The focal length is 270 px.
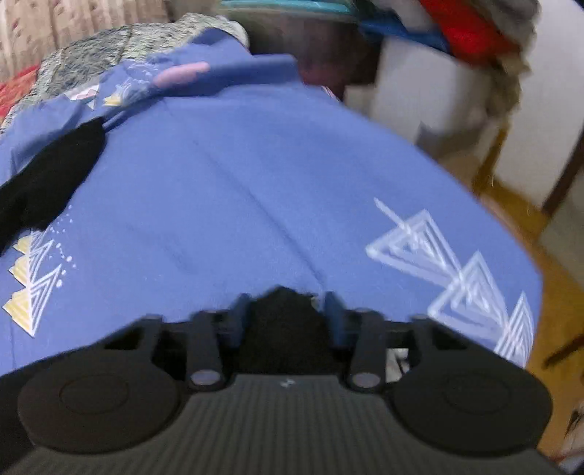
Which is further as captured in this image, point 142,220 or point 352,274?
point 142,220

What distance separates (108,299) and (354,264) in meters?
0.19

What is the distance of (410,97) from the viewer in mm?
321

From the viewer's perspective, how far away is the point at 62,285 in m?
0.18

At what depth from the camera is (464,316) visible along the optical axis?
6.72 inches

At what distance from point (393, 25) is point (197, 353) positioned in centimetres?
44.1

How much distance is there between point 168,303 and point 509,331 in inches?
10.88

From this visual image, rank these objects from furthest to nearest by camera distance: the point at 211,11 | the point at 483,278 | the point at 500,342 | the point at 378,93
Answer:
the point at 211,11
the point at 378,93
the point at 483,278
the point at 500,342

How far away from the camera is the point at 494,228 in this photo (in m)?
0.24

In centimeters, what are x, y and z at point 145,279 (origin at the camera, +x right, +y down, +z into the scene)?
(-10.8, 3.5, 18.8)

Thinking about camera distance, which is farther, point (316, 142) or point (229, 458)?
point (316, 142)

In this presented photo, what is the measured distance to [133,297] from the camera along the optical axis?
17.7cm

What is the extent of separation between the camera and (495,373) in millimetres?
46

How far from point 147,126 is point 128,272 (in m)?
0.27

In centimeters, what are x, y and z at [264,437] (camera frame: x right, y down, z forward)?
(-0.4, 3.7, 3.9)

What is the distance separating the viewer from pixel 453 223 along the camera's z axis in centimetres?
23.4

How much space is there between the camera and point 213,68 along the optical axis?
1.257ft

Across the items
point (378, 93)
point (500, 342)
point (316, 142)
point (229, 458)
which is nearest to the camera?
point (229, 458)

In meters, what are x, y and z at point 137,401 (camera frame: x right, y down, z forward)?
(-0.031, 0.036, 0.043)

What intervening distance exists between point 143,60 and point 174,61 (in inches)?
3.39

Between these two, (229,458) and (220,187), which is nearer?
(229,458)

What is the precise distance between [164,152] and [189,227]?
14.2 centimetres

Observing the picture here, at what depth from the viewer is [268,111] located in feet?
1.17
